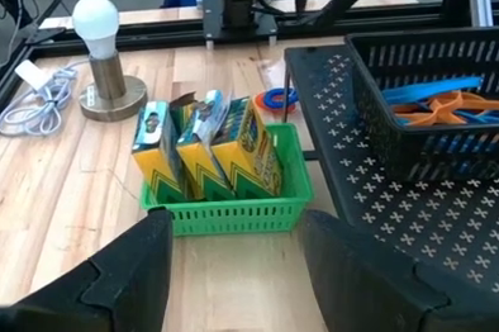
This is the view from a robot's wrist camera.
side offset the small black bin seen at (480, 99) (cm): right by 17.9
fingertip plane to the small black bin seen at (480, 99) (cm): 18.1
